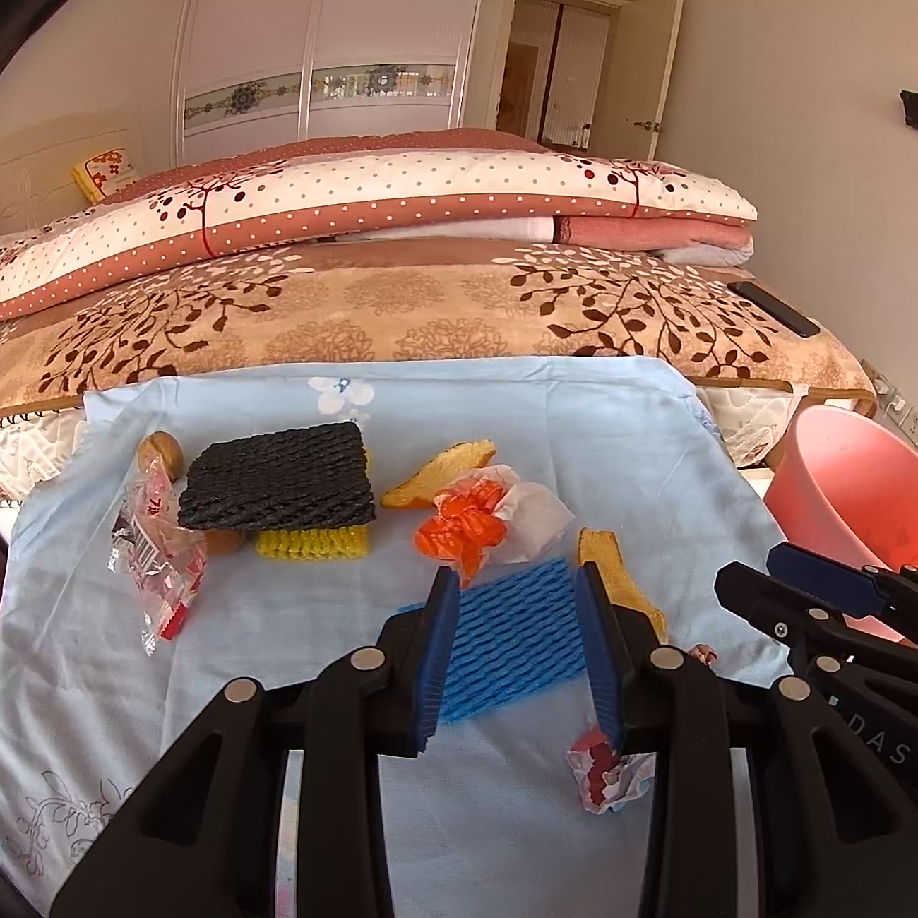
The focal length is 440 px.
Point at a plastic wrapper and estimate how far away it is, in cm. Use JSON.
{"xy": [501, 517], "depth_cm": 18.8}
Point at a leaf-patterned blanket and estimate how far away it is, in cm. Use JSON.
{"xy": [402, 298], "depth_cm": 40.0}
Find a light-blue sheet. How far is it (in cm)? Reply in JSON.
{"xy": [489, 830], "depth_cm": 12.0}
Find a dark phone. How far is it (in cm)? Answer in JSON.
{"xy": [779, 311], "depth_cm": 53.5}
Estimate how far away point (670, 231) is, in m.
0.576
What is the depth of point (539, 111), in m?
2.513
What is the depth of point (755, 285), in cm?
59.0
